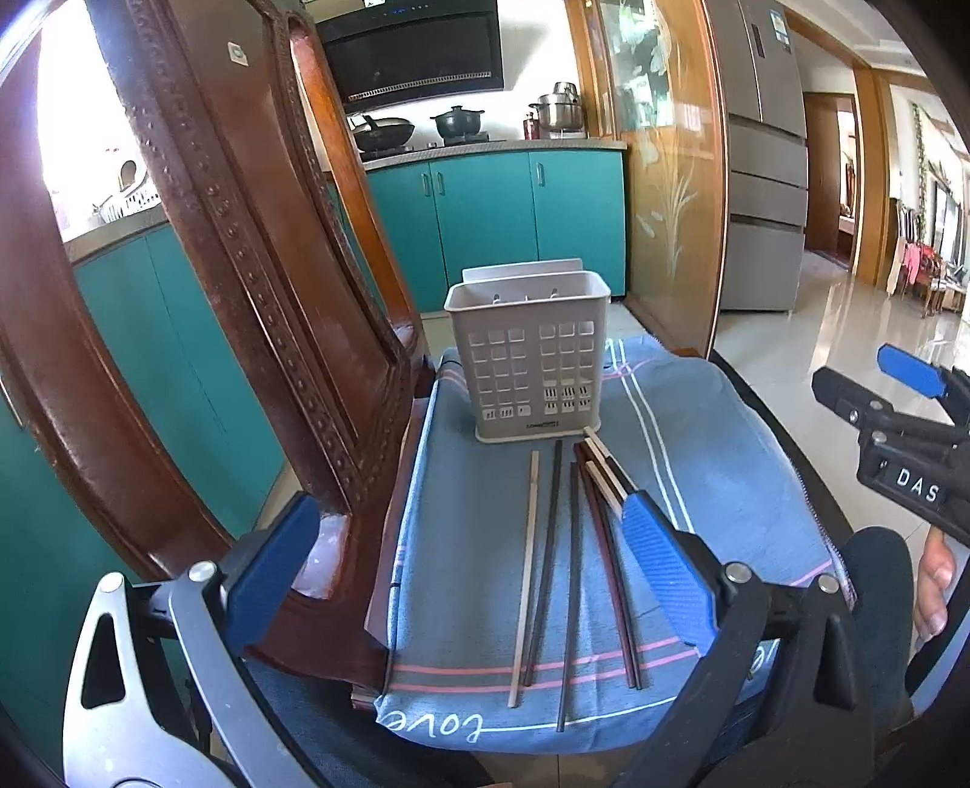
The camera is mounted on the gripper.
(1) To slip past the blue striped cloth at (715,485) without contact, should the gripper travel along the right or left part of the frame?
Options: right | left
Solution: left
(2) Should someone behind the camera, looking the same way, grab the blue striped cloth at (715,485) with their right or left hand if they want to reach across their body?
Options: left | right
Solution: left
